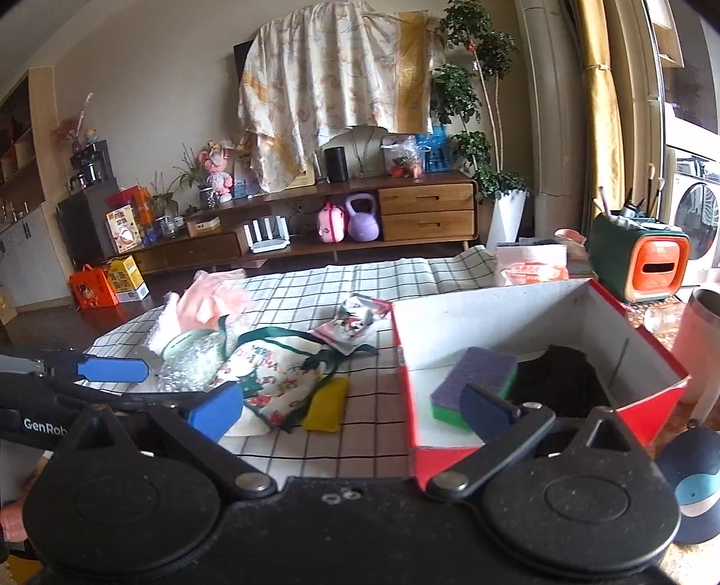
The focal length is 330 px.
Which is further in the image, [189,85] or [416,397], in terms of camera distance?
[189,85]

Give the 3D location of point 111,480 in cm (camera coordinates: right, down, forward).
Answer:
(-4.8, 3.4, 4.7)

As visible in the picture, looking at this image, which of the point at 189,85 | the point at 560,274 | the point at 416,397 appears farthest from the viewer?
the point at 189,85

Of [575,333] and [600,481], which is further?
[575,333]

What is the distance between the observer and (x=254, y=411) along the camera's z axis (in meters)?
0.38

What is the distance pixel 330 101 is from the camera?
64.95 inches

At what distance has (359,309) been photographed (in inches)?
21.67

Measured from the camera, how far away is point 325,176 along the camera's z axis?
1952mm

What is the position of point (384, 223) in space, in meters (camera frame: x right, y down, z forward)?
(0.170, -0.441, 1.765)

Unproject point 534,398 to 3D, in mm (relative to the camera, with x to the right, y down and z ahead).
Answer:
(209, 106, 336)

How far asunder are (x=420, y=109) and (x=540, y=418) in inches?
75.79

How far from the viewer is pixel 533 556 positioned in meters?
0.04

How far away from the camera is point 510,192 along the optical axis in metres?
1.59

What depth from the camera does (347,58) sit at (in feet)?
4.93

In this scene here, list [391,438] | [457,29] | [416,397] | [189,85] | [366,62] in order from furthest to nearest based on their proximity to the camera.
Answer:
[189,85] > [366,62] > [457,29] > [416,397] > [391,438]

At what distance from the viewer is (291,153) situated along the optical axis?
182.1 cm

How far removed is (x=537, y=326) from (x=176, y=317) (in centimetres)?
53.6

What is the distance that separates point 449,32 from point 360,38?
1.649ft

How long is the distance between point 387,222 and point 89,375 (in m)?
1.69

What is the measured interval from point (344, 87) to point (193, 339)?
5.522 ft

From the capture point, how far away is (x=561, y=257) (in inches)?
18.37

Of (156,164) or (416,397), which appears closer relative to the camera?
(416,397)

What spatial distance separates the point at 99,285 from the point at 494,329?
2.63m
